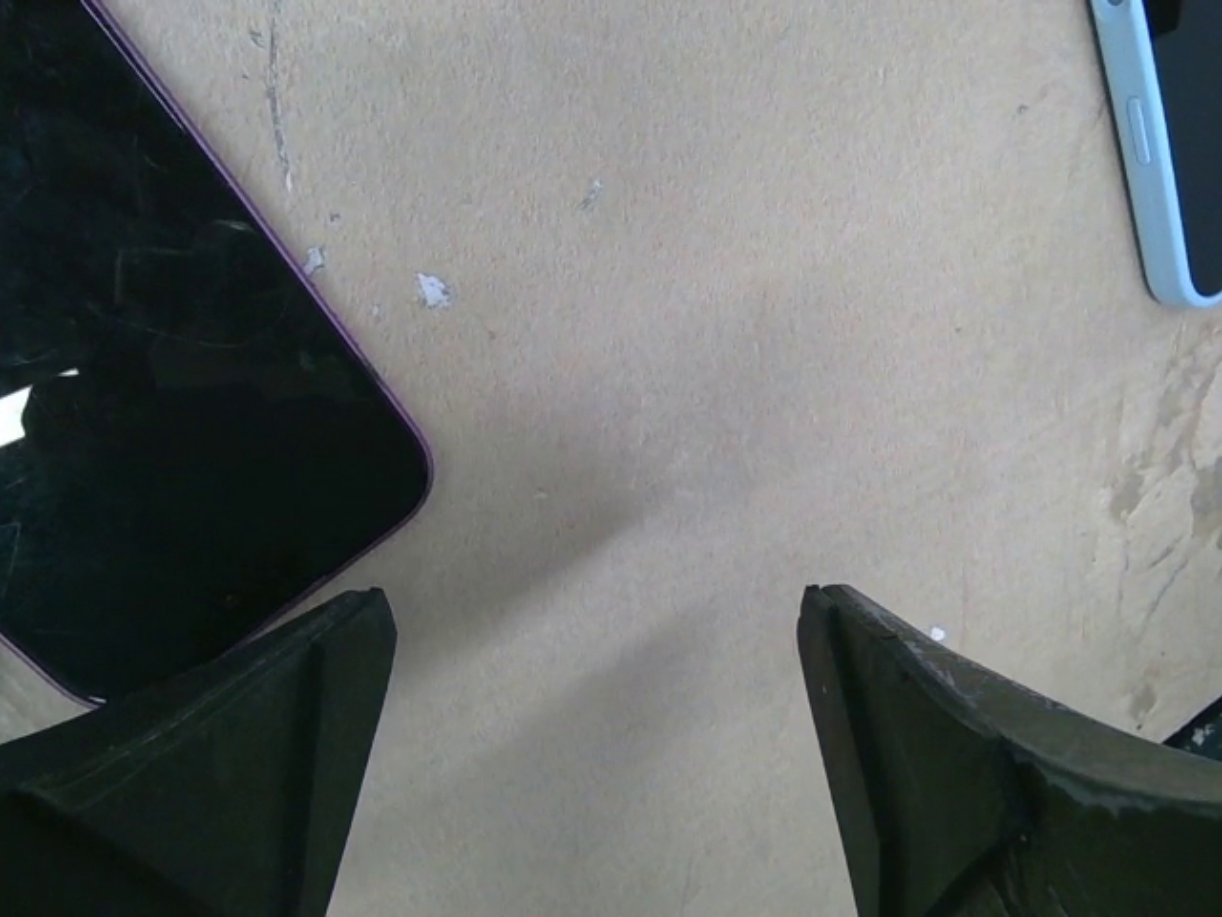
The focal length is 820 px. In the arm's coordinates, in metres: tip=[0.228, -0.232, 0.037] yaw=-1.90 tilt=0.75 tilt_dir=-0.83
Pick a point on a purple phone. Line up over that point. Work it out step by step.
Purple phone: pixel (121, 440)
Where the gripper would land: (550, 560)
Offset right in the image: about -0.074 m
Offset up in the image: about 0.032 m
Image right, in the arm's axes = (cos(yaw), sin(yaw)) = (cos(-1.90), sin(-1.90)) = (-0.323, -0.946)
Image up, in the arm's axes = (-sin(yaw), cos(yaw)) = (0.946, -0.323)
Move = offset right * image right + offset up * image up = -0.074 * (-0.323, -0.946) + 0.032 * (0.946, -0.323) = (0.054, 0.060) m
Target = tip + move = (0.228, -0.232) + (0.054, 0.060) = (0.282, -0.172) m
Length of the move = sqrt(0.054^2 + 0.060^2) = 0.081 m
Lined up already (within 0.02 m)? 0.081 >= 0.02, so no
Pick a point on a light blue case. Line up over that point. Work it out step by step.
Light blue case: pixel (1173, 281)
Where the gripper would land: (550, 560)
Offset right in the image: about 0.177 m
Offset up in the image: about 0.060 m
Image right, in the arm's axes = (cos(yaw), sin(yaw)) = (cos(-1.90), sin(-1.90)) = (-0.323, -0.946)
Image up, in the arm's axes = (-sin(yaw), cos(yaw)) = (0.946, -0.323)
Move = offset right * image right + offset up * image up = 0.177 * (-0.323, -0.946) + 0.060 * (0.946, -0.323) = (0.000, -0.187) m
Target = tip + move = (0.228, -0.232) + (0.000, -0.187) = (0.228, -0.419) m
Length of the move = sqrt(0.000^2 + (-0.187)^2) = 0.187 m
Lined up already (within 0.02 m)? 0.187 >= 0.02, so no
